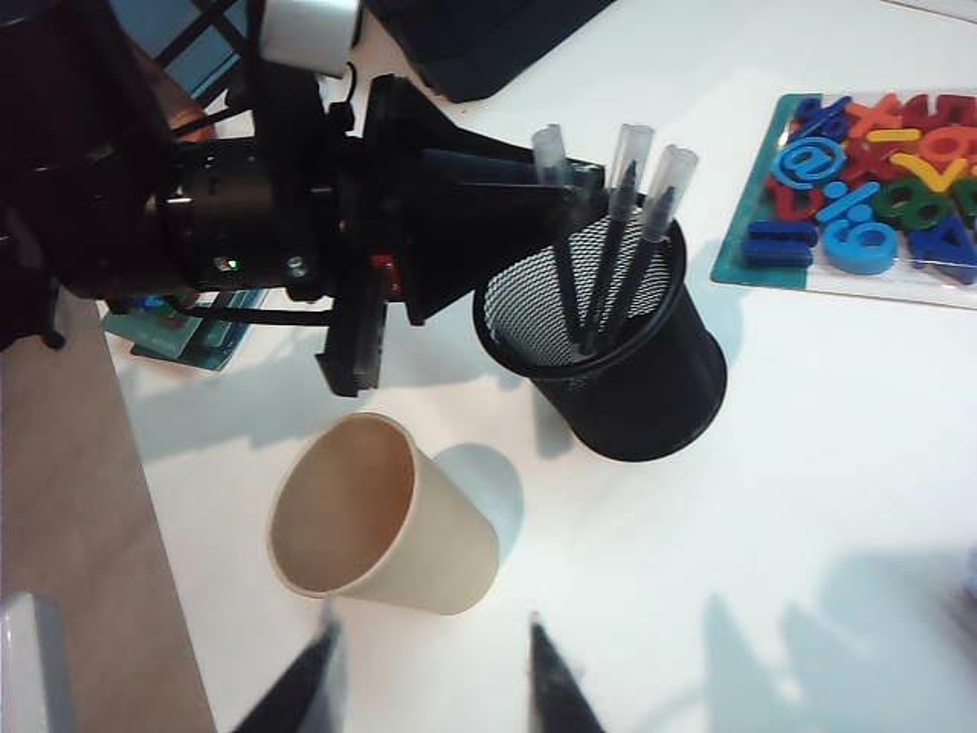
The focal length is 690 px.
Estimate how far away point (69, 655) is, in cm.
153.7
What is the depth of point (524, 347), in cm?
31.7
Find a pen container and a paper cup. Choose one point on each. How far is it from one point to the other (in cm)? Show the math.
Pen container: pixel (638, 397), depth ≈ 28.5 cm
Paper cup: pixel (371, 523), depth ≈ 33.5 cm
Gap across the image ≈ 13.4 cm
Depth gap = 33.5 - 28.5 = 5.0 cm
Distance = √(gap across the image² + depth gap²) = √(13.4² + 5.0²) = 14.3 cm
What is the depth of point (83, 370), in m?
2.129
